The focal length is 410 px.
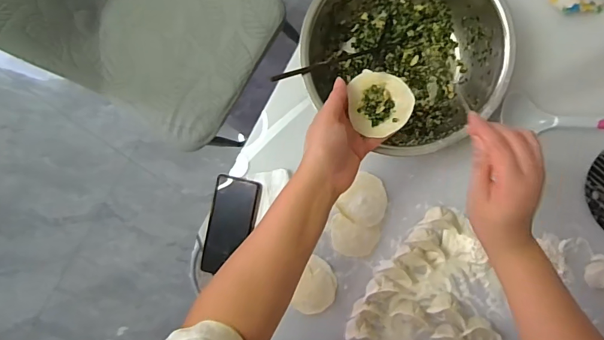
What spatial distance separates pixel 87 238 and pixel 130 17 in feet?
3.301

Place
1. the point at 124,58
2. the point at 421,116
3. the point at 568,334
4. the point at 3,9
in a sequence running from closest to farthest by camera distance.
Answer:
the point at 568,334 < the point at 421,116 < the point at 3,9 < the point at 124,58

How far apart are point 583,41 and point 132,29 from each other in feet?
3.063

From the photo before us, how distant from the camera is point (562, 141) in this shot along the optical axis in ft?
1.933

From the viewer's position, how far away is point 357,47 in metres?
0.624

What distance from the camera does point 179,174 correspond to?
1.597 metres

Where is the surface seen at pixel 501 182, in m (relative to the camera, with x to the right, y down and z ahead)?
(0.190, 0.012, 0.388)

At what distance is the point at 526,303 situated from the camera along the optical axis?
1.306ft

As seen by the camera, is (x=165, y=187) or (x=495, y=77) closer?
(x=495, y=77)

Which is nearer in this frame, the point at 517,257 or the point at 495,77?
the point at 517,257

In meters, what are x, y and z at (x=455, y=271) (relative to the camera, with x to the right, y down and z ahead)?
(0.236, 0.156, 0.634)

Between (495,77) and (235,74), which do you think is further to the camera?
(235,74)

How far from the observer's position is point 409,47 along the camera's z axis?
1.963 feet

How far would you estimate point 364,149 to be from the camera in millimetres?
486

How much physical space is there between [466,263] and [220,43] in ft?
2.394

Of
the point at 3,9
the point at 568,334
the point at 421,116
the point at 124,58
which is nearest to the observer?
the point at 568,334

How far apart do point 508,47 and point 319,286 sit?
1.448 feet

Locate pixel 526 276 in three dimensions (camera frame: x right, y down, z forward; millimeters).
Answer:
(217, 102, 398)

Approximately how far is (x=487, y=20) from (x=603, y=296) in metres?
0.429

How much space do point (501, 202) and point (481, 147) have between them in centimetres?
5.6

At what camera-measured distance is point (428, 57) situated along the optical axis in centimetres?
60.2

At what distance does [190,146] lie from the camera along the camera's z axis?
3.426ft

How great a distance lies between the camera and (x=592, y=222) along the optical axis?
59.6 cm
